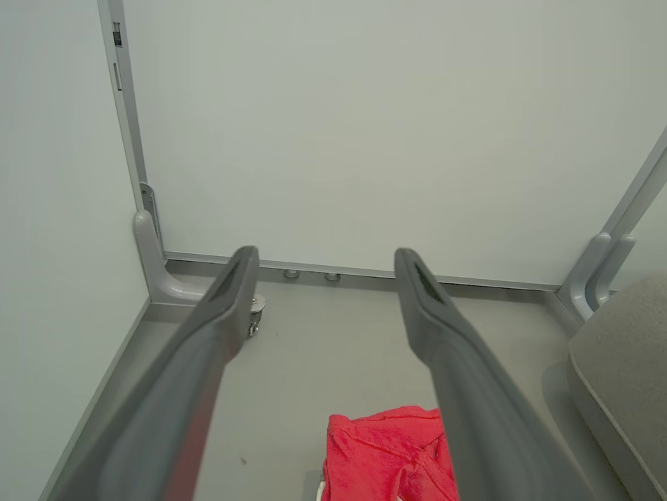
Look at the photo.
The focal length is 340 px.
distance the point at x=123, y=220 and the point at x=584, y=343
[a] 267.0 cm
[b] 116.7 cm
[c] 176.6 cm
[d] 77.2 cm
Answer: d
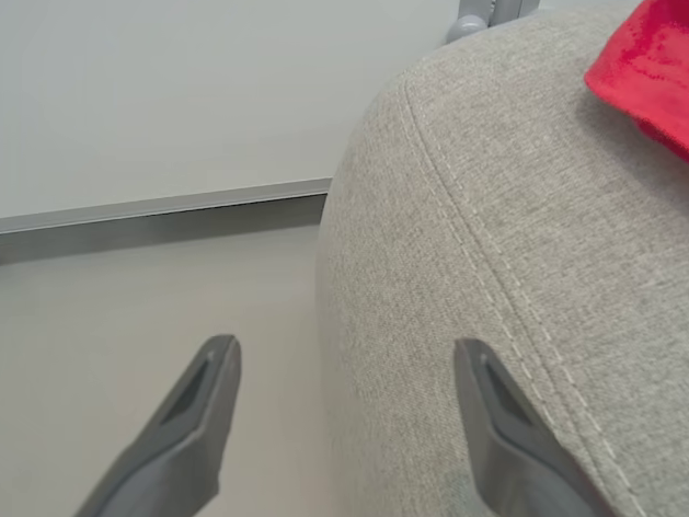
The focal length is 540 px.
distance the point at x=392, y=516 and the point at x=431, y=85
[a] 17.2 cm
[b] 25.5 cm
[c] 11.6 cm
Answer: a
